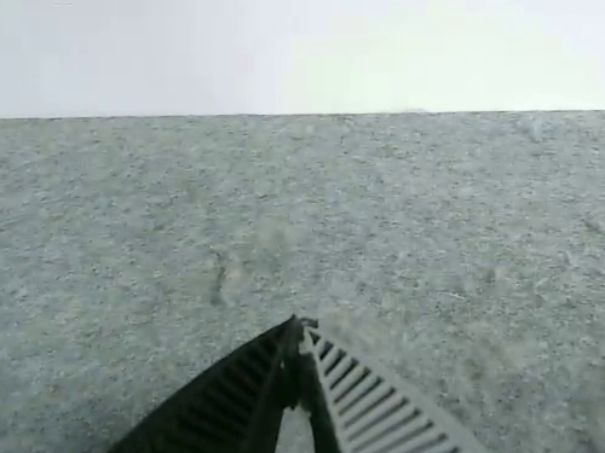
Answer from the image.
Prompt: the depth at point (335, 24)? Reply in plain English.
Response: About 41.4 centimetres from the camera.

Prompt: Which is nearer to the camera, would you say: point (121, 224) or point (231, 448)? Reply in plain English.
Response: It's point (231, 448).

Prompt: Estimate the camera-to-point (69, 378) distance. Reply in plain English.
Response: I'd say 25.0 centimetres.

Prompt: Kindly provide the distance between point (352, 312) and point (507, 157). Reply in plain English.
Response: Looks like 18.7 centimetres.

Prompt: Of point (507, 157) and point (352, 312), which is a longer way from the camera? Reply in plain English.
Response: Point (507, 157) is the more distant one.

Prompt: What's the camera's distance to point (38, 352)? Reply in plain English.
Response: 26.5 centimetres from the camera.

